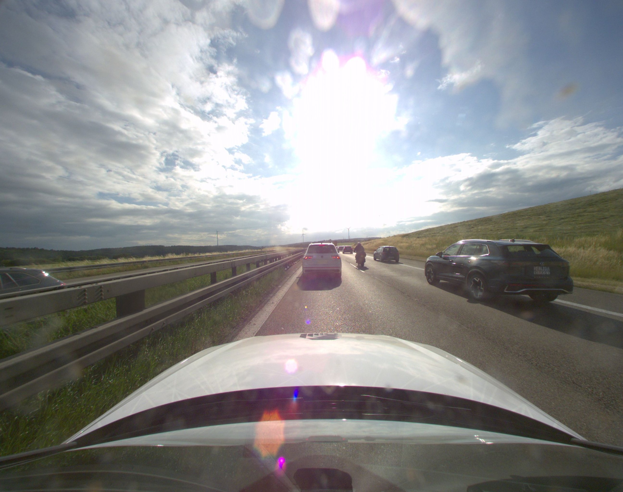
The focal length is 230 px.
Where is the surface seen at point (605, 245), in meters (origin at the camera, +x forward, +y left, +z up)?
(16.90, -21.00, -0.06)

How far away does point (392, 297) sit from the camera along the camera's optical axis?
664 centimetres

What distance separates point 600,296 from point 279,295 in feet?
30.1

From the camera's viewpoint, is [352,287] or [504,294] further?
[352,287]

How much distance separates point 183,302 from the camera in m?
3.67

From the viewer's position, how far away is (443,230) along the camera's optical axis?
7240cm

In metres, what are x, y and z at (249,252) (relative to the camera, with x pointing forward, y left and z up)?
(52.28, 14.84, -1.70)

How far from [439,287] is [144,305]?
8.32 meters

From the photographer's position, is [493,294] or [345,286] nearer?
[493,294]

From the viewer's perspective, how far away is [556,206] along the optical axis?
203 feet

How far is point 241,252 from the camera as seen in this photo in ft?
160

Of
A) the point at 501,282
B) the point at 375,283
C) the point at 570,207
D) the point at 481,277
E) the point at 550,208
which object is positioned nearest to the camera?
the point at 501,282

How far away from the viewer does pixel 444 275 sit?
790 centimetres

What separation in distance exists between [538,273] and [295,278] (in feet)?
27.4

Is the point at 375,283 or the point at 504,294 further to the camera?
the point at 375,283

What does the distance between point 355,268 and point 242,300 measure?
33.5ft

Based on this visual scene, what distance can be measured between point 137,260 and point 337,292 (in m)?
21.8

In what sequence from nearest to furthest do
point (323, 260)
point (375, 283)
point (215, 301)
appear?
point (215, 301), point (375, 283), point (323, 260)

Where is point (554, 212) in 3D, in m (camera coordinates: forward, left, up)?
(49.29, -50.53, 6.82)

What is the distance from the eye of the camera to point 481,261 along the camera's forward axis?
607 centimetres

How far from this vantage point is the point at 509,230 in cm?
4029

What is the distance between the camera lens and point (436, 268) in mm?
8526

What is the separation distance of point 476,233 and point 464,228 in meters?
21.0
